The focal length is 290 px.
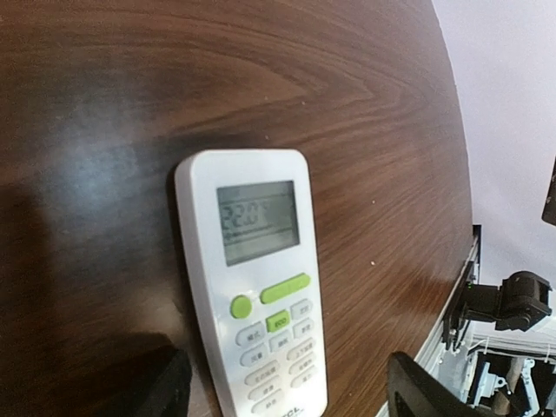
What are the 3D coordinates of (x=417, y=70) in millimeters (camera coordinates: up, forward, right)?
(170, 287, 154)

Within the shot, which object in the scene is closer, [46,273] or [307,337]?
[46,273]

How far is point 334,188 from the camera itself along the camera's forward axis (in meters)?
0.17

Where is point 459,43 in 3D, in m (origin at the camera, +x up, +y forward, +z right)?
(0.362, 0.463, 0.363)

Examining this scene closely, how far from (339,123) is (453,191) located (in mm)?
300

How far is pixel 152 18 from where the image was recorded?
0.09 metres

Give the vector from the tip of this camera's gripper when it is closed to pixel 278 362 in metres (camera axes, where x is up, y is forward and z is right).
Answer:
(-0.008, 0.019, -0.004)

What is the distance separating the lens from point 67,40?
6.6 cm

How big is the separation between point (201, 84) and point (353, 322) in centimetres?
16.5

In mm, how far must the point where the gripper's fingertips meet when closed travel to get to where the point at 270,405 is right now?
33

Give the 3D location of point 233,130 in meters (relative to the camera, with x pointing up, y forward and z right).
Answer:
(0.036, 0.116, -0.021)

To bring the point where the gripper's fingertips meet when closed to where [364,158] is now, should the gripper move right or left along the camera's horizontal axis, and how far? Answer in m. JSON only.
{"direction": "right", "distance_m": 0.052}

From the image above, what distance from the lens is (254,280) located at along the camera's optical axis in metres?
0.10

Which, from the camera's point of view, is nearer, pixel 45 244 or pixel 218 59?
pixel 45 244

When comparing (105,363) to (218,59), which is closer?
(105,363)

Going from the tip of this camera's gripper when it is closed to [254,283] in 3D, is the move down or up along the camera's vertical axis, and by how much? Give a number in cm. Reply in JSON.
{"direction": "up", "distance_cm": 2.9}

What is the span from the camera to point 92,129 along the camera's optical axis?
7.7 cm

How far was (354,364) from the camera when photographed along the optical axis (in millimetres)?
187

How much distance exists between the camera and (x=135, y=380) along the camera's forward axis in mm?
85

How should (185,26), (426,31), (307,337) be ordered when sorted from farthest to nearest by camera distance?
(426,31)
(307,337)
(185,26)

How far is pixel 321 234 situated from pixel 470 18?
2.025 ft

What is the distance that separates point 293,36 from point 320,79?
30mm

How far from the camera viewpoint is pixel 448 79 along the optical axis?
415 mm

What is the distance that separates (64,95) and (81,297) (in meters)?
0.06

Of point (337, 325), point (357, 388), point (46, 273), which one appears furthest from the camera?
point (357, 388)

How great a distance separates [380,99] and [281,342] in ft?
0.63

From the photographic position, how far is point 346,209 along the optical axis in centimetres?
17.3
